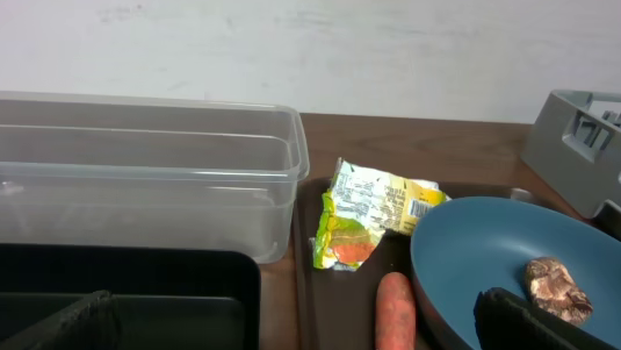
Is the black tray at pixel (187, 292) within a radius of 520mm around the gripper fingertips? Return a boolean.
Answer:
True
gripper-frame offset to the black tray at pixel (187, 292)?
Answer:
86mm left / 135mm down / 148mm forward
